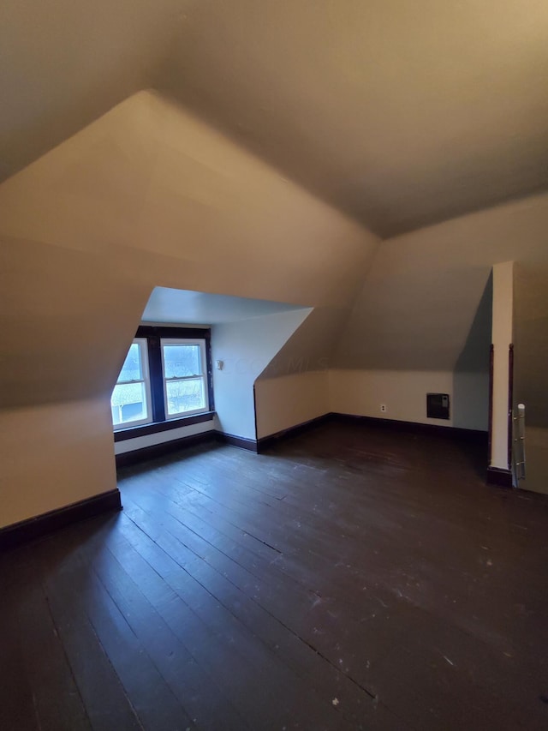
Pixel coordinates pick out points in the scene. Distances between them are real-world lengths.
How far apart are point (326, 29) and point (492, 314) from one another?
2506mm

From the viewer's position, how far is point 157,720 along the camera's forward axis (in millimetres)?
1044

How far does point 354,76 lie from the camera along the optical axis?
3.72 ft

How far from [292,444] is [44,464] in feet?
8.70

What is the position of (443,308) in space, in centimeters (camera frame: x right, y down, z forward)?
(180, -60, 315)

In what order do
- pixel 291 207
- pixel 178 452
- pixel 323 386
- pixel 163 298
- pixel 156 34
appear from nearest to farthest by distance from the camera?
pixel 156 34 → pixel 291 207 → pixel 163 298 → pixel 178 452 → pixel 323 386

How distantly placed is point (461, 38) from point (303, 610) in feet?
7.94

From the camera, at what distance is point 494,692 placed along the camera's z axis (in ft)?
3.59

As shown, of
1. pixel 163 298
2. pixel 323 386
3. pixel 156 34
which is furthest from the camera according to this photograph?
pixel 323 386

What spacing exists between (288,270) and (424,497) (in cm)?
220

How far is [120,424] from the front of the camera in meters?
3.39

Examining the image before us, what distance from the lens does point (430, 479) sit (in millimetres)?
2824

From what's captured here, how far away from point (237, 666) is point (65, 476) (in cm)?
181

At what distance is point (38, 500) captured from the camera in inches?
83.9

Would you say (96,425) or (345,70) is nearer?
(345,70)

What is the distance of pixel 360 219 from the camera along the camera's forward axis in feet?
7.69

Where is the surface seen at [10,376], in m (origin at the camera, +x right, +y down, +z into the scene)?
(-1.66, 0.07, 1.88)

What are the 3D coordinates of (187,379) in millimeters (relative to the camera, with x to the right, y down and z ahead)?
(-1161, 183, 3971)

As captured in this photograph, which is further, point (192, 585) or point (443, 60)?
point (192, 585)

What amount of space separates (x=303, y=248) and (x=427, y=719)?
8.23ft

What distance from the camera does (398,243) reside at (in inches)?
108

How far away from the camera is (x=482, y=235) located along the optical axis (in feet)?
7.89

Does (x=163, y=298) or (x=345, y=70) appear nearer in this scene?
(x=345, y=70)
